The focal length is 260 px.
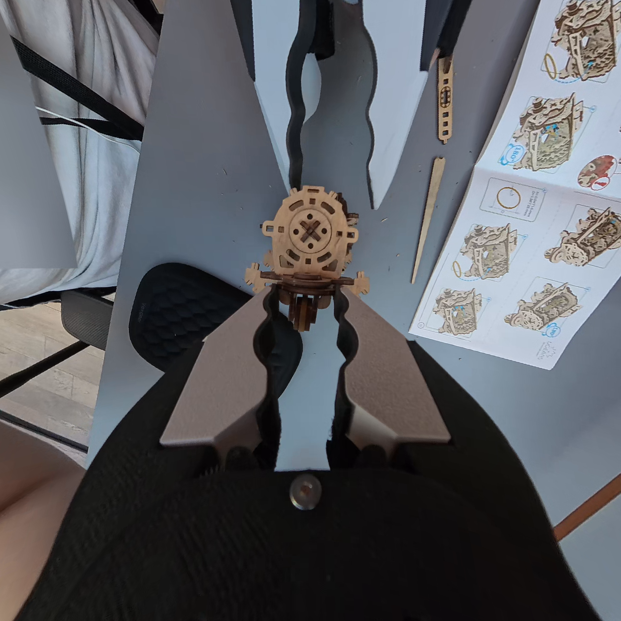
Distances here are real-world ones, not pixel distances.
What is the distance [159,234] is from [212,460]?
262 millimetres

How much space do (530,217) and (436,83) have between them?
12.7 cm

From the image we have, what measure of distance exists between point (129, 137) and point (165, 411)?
0.944 ft

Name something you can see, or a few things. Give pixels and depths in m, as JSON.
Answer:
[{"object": "instruction sheet", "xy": [524, 235], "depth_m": 0.215}, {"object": "pointed wooden stick", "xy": [427, 222], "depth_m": 0.225}]

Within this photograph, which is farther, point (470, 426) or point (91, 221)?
point (91, 221)

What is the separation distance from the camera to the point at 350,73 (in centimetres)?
20.2

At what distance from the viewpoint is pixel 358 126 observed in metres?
0.213

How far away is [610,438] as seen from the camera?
269 millimetres

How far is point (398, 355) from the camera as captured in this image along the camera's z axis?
0.288 feet

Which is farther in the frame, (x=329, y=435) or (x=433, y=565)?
(x=329, y=435)

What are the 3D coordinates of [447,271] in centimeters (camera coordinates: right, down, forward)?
(12.4, -3.5, 23.6)

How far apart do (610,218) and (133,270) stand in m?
0.431

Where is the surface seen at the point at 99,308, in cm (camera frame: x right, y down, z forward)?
(-36.0, -0.4, 44.5)

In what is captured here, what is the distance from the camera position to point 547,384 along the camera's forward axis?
260mm

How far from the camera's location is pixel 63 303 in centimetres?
46.0

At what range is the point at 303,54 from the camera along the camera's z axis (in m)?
0.133

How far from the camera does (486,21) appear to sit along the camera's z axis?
0.603 feet

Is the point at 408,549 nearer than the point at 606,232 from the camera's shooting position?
Yes
